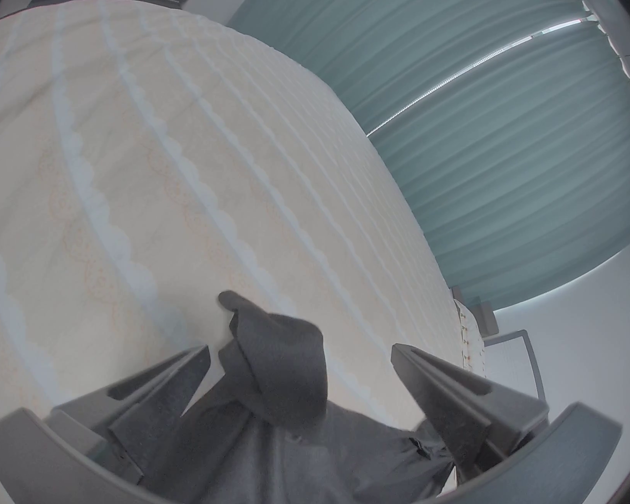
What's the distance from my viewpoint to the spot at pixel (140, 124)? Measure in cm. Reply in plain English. The range from the camera to the spot at pixel (140, 124) is 11.3 cm.
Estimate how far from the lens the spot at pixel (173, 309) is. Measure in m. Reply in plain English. Seen from the camera, the spot at pixel (173, 309) lies at a depth of 0.101 m.
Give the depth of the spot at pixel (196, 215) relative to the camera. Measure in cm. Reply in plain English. The depth of the spot at pixel (196, 215) is 13.4 cm.
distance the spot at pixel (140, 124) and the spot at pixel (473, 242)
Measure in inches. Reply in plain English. The straight-line distance between the spot at pixel (140, 124) and the spot at pixel (473, 242) is 65.9 in.
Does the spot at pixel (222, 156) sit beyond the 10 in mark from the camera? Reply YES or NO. NO
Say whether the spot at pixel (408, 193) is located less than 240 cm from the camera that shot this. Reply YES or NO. YES
